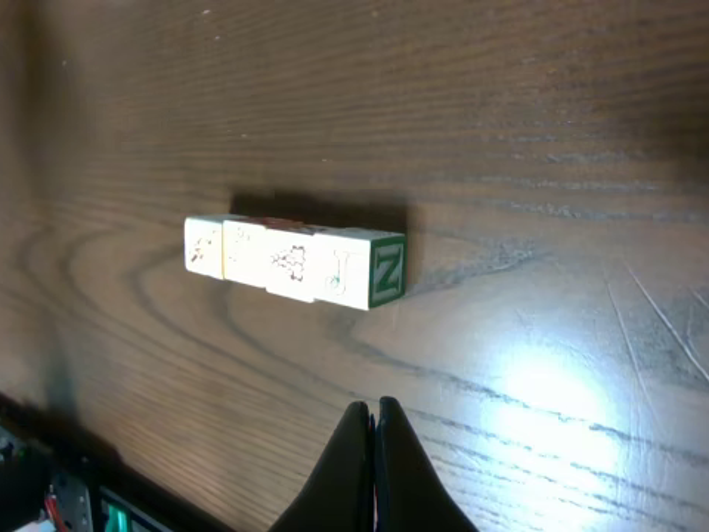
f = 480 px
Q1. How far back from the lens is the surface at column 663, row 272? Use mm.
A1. around 157 millimeters

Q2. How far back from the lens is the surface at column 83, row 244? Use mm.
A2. around 394 millimeters

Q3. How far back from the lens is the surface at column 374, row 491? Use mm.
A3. around 74 millimeters

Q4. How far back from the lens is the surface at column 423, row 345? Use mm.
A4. around 217 millimeters

